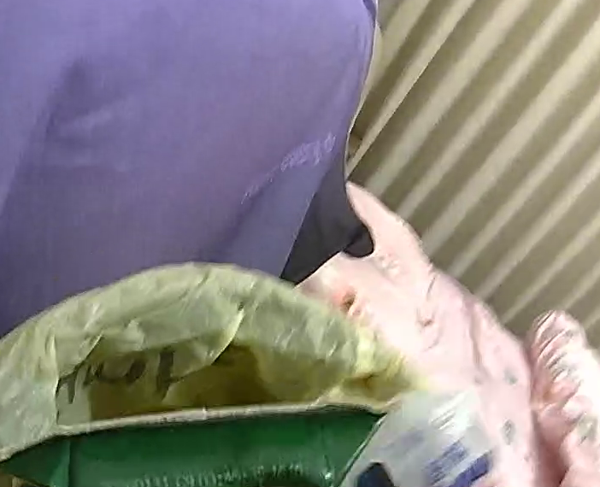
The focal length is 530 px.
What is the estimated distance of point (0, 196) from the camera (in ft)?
0.483

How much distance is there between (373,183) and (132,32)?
204.7cm

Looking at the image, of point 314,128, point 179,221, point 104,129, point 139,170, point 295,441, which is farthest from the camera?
point 314,128

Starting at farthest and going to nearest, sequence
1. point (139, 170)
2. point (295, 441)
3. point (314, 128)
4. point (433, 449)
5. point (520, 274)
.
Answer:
1. point (520, 274)
2. point (314, 128)
3. point (139, 170)
4. point (433, 449)
5. point (295, 441)

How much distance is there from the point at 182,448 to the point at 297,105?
461mm

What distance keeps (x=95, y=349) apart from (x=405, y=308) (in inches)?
43.95

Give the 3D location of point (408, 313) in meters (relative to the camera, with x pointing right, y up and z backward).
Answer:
(0.257, -0.157, -1.212)

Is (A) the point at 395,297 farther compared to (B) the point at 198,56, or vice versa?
(A) the point at 395,297

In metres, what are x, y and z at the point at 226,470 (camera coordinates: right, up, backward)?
(-0.014, -0.044, -0.095)

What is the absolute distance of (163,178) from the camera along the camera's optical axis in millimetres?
243

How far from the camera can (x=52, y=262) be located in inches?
7.22

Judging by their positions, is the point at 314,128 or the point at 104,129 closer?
the point at 104,129

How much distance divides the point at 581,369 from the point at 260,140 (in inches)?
56.06

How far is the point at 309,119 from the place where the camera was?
25.38 inches

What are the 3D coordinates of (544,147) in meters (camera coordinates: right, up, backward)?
(0.936, 0.400, -1.845)

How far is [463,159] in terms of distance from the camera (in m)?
2.003

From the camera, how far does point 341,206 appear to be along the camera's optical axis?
108.8cm

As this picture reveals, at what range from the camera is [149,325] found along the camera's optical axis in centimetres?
15.5

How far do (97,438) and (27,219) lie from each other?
0.337 ft

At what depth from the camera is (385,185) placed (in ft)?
7.129

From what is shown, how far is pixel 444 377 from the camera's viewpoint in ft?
3.830

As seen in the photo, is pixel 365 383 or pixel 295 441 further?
pixel 365 383

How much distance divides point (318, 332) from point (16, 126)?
12.4cm
